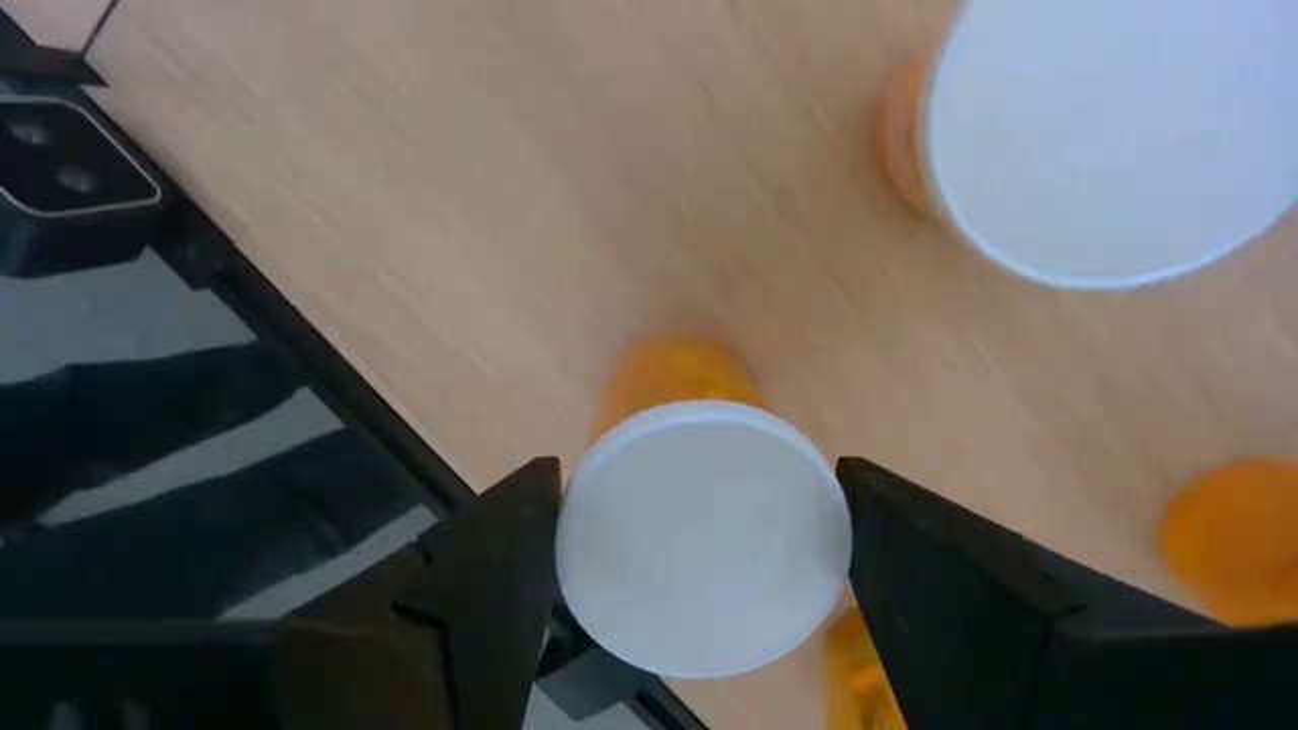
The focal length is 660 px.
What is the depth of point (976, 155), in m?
0.08
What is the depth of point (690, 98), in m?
0.14
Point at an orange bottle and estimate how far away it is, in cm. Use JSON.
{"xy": [702, 532], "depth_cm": 9.3}
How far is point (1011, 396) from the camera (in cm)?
15.3
